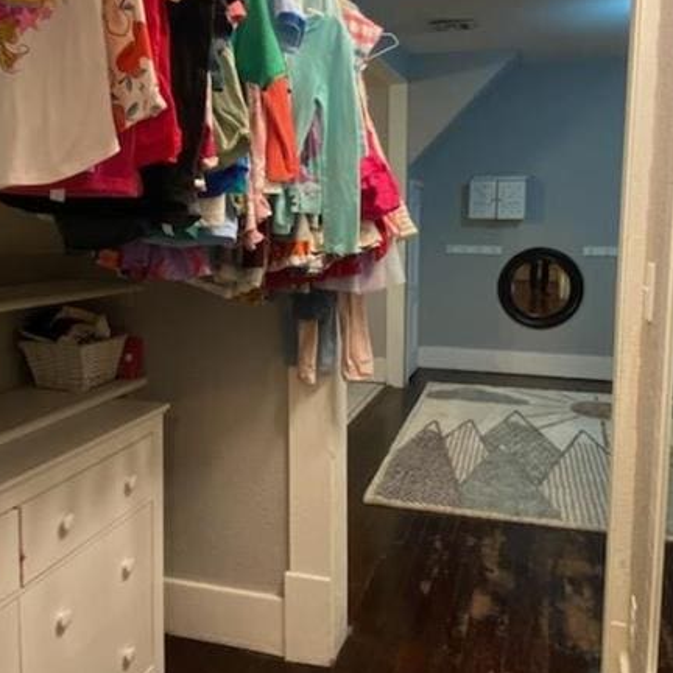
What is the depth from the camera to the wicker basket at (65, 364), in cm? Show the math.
Opposite edges: (19, 350), (124, 349)
Actual span parallel to the image plane ≈ 28.9 cm
Span in pixels = √((124 − 19)² + (350 − 349)²) = 105 px
Focal length ≈ 710 px
Distance from the camera = focal length × actual span ÷ span in pixels = 710 × 28.9 ÷ 105 = 195.4 cm
